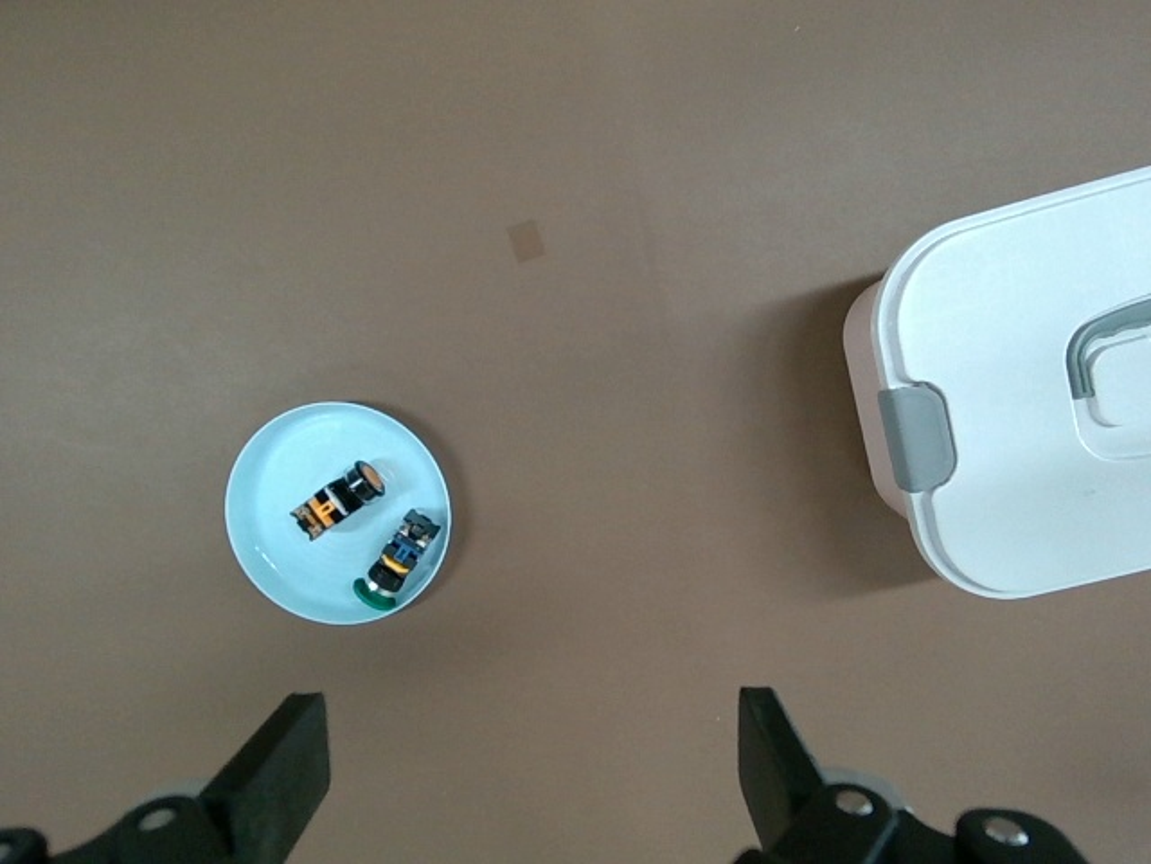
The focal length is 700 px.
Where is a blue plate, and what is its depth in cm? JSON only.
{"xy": [313, 441], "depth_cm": 57.5}
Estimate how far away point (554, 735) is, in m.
0.604
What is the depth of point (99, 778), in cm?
61.4
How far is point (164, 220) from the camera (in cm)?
55.7
